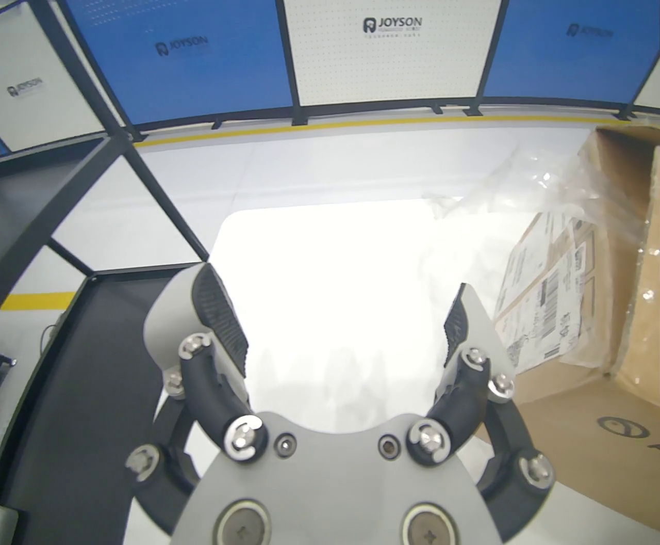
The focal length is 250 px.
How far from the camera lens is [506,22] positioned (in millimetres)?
1530

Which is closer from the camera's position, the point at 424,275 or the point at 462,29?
the point at 424,275

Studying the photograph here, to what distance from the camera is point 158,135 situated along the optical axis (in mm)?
2111

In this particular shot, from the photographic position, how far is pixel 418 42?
169.5 centimetres

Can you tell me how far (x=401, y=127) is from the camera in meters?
1.956

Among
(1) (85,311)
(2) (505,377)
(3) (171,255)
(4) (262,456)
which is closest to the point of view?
(4) (262,456)

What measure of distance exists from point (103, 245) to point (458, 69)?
269.2 centimetres

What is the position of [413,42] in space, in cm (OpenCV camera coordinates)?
(55.1, -167.7, 169.9)

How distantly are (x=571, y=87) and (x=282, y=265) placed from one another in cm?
295.2

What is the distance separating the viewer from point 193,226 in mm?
1348

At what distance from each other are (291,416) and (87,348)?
60.8cm

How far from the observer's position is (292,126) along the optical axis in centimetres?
207.2

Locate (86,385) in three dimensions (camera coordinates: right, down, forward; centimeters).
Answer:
(-51.8, 23.3, 47.0)

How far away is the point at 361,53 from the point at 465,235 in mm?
2106

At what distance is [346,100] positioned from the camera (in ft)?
6.604

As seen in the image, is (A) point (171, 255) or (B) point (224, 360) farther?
(A) point (171, 255)

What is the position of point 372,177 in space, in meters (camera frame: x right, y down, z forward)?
(0.224, -0.607, 1.566)

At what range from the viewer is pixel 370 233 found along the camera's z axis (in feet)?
1.159

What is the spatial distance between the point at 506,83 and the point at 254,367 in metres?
2.688

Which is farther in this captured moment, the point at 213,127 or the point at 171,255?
the point at 213,127

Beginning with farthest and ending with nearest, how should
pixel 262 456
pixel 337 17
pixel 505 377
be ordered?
pixel 337 17 > pixel 505 377 > pixel 262 456

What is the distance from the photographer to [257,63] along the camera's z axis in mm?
1752

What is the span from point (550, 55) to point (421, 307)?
2675 millimetres
